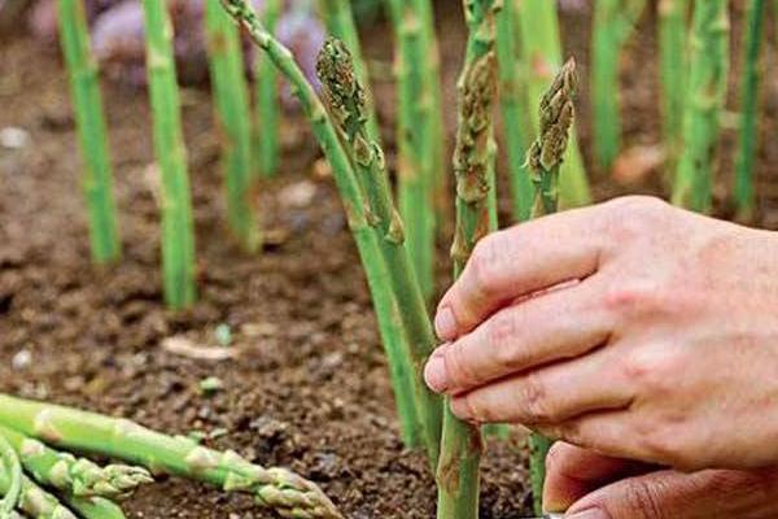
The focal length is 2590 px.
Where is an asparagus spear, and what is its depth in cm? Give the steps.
Position in the image: (546, 204)
Endpoints: (534, 507), (565, 64)
Size in the image = sqrt((565 - 534)**2 + (507 - 64)**2) = 444 px
True size ~ 18.0 cm
Depth = focal length * true size / size in the image = 2590 * 18.0 / 444 = 105.0 cm
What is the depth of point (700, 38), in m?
1.376
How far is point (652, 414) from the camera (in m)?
0.964
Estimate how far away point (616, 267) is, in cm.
97.0
